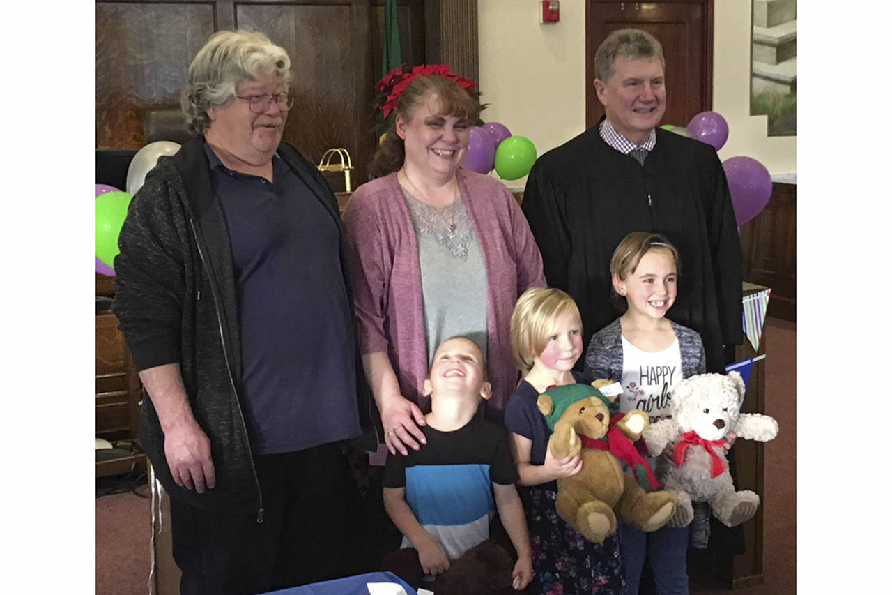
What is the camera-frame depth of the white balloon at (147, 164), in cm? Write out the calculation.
Edge pixels: (126, 192), (176, 142)
True size across the view ≈ 19.1 cm
Size in pixels = √((176 − 126)² + (192 − 142)²) = 71 px
Focal length ≈ 970 px
Depth = focal length × true size ÷ size in pixels = 970 × 19.1 ÷ 71 = 260.9 cm
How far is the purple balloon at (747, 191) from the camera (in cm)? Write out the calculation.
Edge pixels: (732, 156), (749, 222)
True size across the view ≈ 20.3 cm
Size in pixels = √((749 − 732)² + (222 − 156)²) = 68 px
Depth = focal length × true size ÷ size in pixels = 970 × 20.3 ÷ 68 = 289.6 cm
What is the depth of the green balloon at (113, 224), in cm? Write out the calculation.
Edge pixels: (121, 191), (104, 264)
True size across the view ≈ 16.9 cm
Size in pixels = √((121 − 104)² + (264 − 191)²) = 75 px
Depth = focal length × true size ÷ size in pixels = 970 × 16.9 ÷ 75 = 218.6 cm
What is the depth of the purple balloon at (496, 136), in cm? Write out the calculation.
Edge pixels: (484, 123), (501, 143)
True size across the view ≈ 10.1 cm
Size in pixels = √((501 − 484)² + (143 − 123)²) = 26 px
Depth = focal length × true size ÷ size in pixels = 970 × 10.1 ÷ 26 = 376.8 cm
